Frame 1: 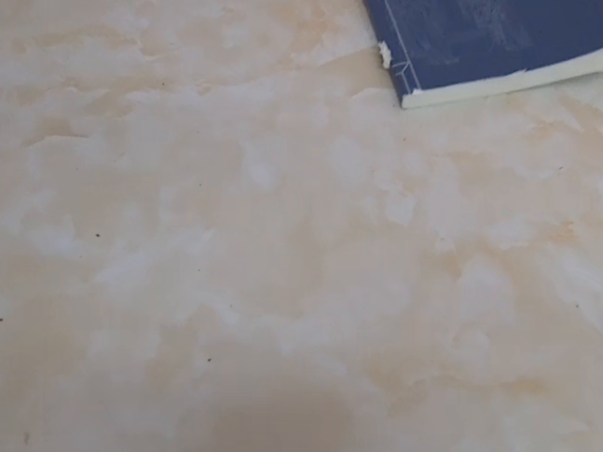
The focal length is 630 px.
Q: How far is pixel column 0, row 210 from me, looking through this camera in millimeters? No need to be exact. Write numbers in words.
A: two hundred eighty-four millimetres
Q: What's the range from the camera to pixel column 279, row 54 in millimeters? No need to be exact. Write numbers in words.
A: three hundred thirty-three millimetres
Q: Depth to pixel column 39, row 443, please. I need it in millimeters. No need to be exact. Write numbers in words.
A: two hundred twenty-nine millimetres
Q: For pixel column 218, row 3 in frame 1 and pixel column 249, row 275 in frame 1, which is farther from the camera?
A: pixel column 218, row 3 in frame 1
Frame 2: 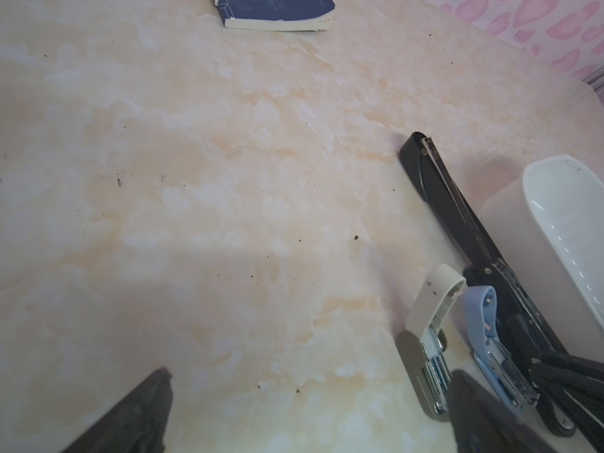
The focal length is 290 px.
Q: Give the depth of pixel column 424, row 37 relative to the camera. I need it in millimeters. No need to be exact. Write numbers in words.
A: four hundred thirty-eight millimetres
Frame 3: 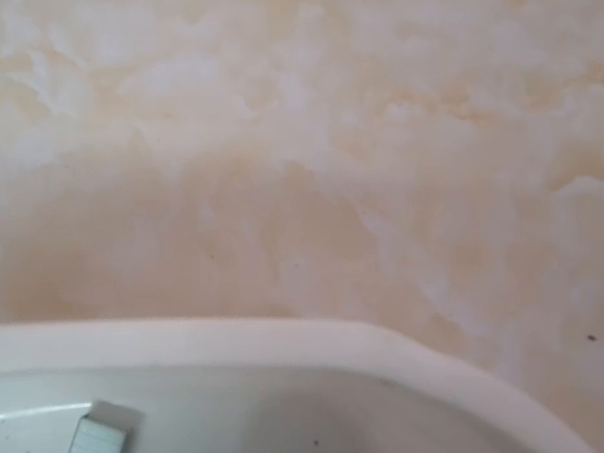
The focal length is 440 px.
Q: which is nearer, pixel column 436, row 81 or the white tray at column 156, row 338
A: the white tray at column 156, row 338
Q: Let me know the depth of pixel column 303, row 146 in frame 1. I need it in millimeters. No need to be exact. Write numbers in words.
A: three hundred millimetres
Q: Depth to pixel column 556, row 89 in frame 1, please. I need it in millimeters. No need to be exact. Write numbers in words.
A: three hundred eighteen millimetres
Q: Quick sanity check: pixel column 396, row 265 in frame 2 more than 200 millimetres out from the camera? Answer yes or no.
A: yes
